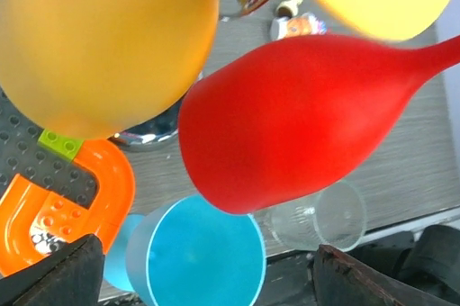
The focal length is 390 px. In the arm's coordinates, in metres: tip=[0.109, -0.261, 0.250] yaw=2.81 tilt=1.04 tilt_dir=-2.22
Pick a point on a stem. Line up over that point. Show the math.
Stem: at (444, 54)
Where the gripper would land: (141, 251)
Offset right in the picture ≈ 0.061 m
Offset up in the picture ≈ 0.071 m
Picture right, in the arm's axes = (cos(yaw), sin(yaw)) = (cos(2.81), sin(2.81)) = (-0.946, 0.326)
Picture up, in the arm's axes = (-sin(yaw), cos(yaw)) = (-0.326, -0.946)
Move = offset right × picture right + offset up × picture up = 0.061 × (-0.946, 0.326) + 0.071 × (-0.326, -0.946) = (-0.081, -0.047) m
Target = tip + move = (0.109, -0.261) + (-0.081, -0.047) = (0.028, -0.308) m
Distance to move = √((-0.081)² + (-0.047)²) = 0.094 m
Lined up to begin with (within 0.02 m)? 0.094 ≥ 0.02, so no
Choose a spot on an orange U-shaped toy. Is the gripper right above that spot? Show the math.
Orange U-shaped toy: at (28, 204)
Where the gripper would land: (141, 251)
Offset right in the picture ≈ -0.054 m
Offset up in the picture ≈ 0.036 m
Picture right, in the arm's axes = (cos(yaw), sin(yaw)) = (cos(2.81), sin(2.81)) = (-0.946, 0.326)
Picture up, in the arm's axes = (-sin(yaw), cos(yaw)) = (-0.326, -0.946)
Move = offset right × picture right + offset up × picture up = -0.054 × (-0.946, 0.326) + 0.036 × (-0.326, -0.946) = (0.039, -0.052) m
Target = tip + move = (0.109, -0.261) + (0.039, -0.052) = (0.148, -0.313) m
Distance to move = √(0.039² + (-0.052)²) = 0.065 m
Lined up (within 0.02 m)? 0.065 ≥ 0.02, so no
